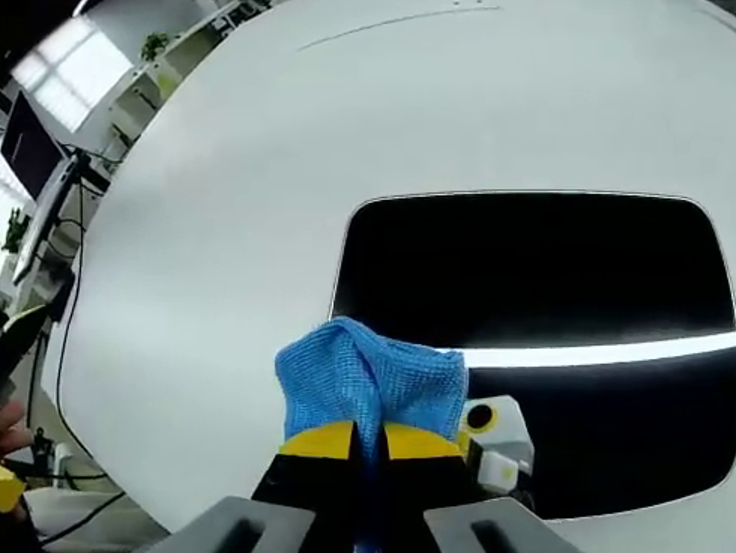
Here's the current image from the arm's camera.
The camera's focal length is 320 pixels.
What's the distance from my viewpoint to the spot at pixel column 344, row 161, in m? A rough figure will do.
It's 0.22m away.
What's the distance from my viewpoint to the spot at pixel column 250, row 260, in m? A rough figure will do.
It's 0.21m away.
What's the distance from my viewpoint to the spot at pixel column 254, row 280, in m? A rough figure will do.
It's 0.20m away.
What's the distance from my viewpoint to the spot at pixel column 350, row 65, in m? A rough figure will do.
It's 0.30m away.
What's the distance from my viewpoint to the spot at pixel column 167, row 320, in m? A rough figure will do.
It's 0.22m away.
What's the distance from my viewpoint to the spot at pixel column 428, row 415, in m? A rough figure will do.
It's 0.11m away.
